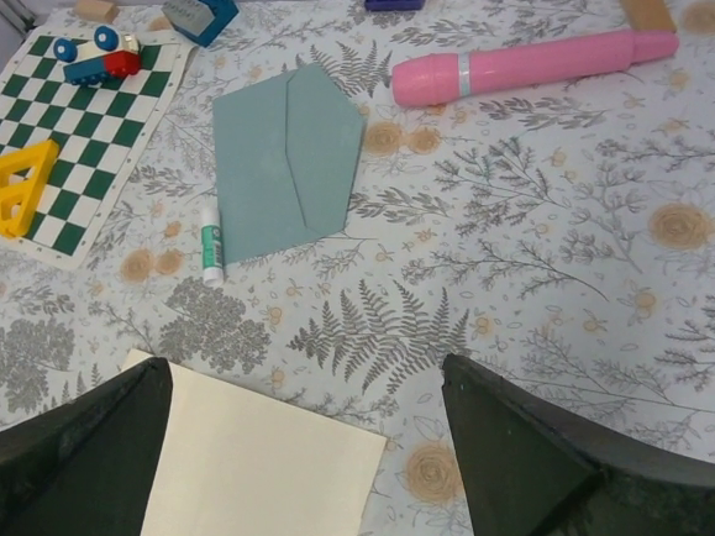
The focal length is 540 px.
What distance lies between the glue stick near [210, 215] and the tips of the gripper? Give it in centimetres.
42.0 cm
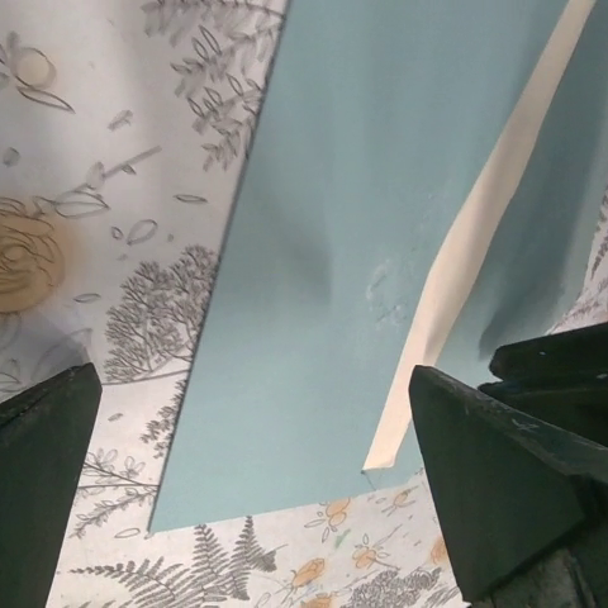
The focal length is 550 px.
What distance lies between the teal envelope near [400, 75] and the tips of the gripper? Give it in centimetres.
9.5 cm
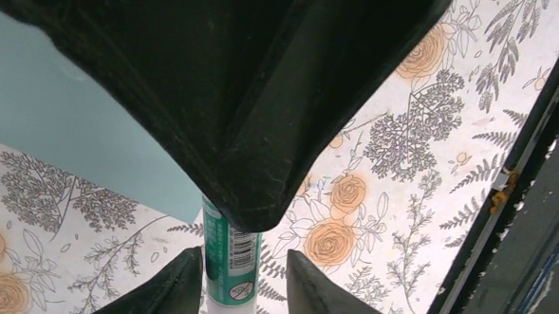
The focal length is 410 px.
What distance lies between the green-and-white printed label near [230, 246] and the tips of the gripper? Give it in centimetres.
2.3 cm
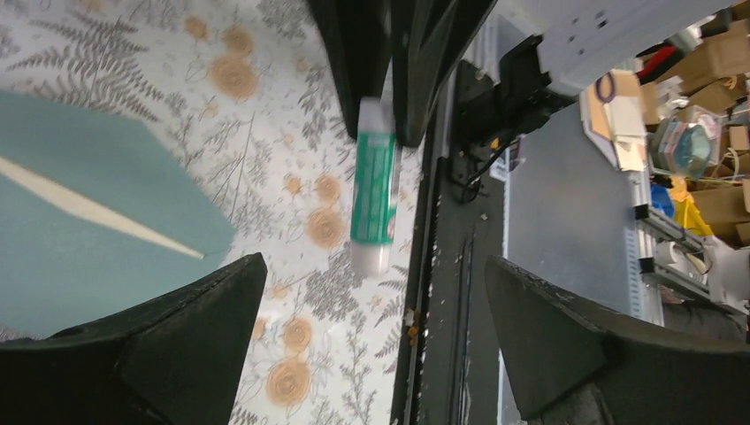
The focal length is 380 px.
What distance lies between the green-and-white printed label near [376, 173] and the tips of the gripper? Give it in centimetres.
3.7 cm
